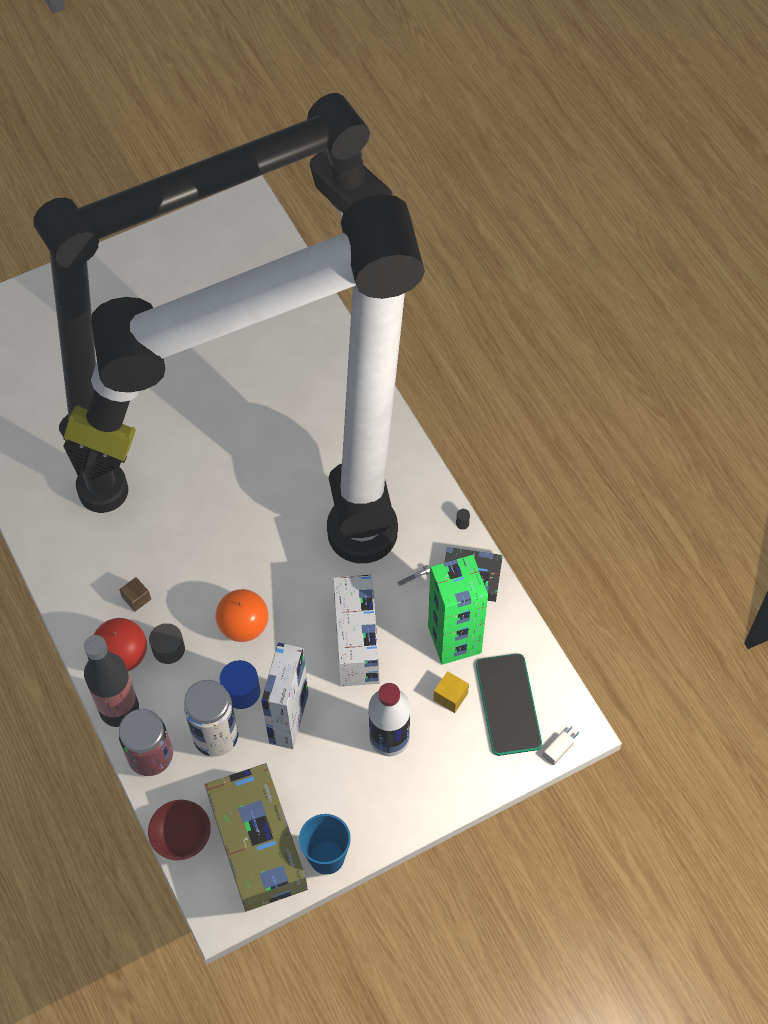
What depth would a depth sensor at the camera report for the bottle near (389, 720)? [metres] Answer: 2.36
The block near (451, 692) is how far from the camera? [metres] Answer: 2.48
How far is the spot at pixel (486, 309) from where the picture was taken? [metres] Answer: 3.60
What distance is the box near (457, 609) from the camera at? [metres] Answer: 2.38
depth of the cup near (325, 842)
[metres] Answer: 2.41
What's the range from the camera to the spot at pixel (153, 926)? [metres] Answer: 2.97
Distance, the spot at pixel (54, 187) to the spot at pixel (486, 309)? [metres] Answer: 1.01
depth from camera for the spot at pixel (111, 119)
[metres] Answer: 3.85
